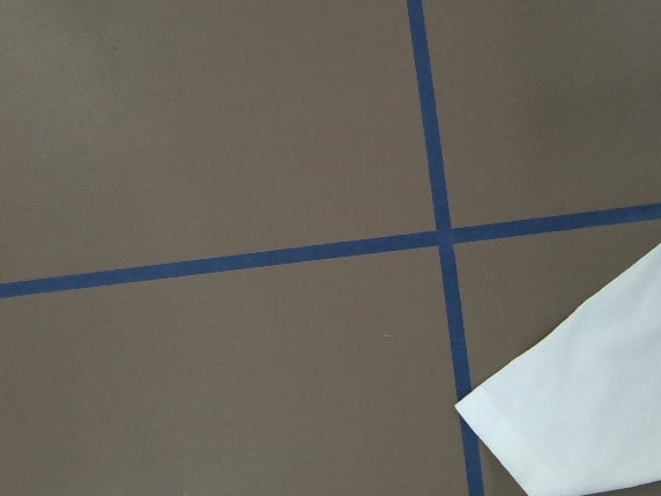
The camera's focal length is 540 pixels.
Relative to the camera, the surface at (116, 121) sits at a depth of 37.7 cm.
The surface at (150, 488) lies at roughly 36.9 cm from the camera.
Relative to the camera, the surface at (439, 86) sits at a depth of 35.3 cm.
